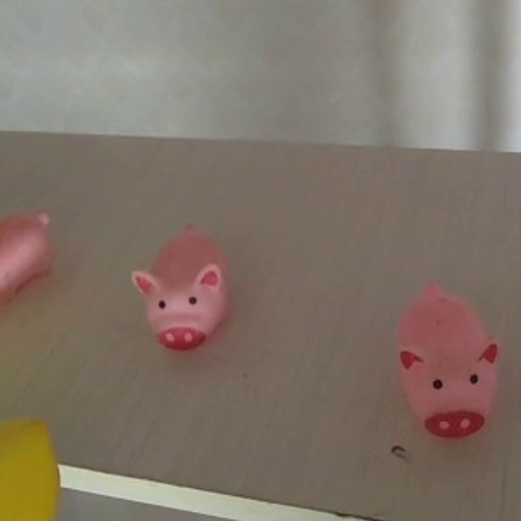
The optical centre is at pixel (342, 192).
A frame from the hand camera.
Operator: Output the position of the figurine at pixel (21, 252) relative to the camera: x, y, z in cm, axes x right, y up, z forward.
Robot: (-13.7, -2.6, 29.3)
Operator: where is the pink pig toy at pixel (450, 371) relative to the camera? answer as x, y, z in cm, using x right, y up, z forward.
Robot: (3.3, -5.4, 20.8)
